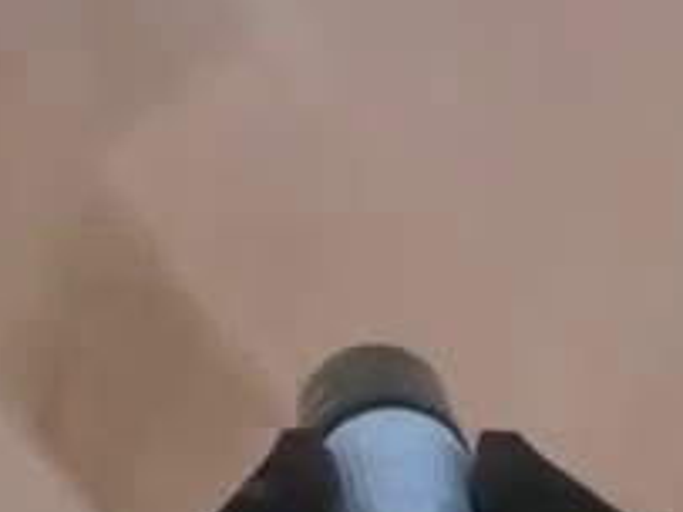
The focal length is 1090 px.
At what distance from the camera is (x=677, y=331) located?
242mm

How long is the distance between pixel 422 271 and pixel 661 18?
73 mm

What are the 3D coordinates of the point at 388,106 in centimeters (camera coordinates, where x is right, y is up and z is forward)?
(0.9, 3.1, 23.1)

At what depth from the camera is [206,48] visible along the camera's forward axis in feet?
0.74

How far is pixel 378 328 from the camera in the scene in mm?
235

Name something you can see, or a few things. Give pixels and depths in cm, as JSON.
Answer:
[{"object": "tiny food coloring bottle", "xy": [395, 486], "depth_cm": 9.9}]

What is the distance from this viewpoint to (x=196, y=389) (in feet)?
0.76

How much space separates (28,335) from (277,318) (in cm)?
5.3

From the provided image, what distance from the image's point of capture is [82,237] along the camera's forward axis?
22.7 cm

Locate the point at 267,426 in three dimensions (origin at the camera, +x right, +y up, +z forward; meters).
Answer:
(-0.016, -0.037, 0.235)

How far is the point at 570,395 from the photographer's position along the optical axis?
24.1 cm

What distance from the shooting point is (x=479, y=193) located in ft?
0.77

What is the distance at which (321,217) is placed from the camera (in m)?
0.23

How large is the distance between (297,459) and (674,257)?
0.538 ft

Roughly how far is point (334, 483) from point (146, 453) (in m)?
0.14
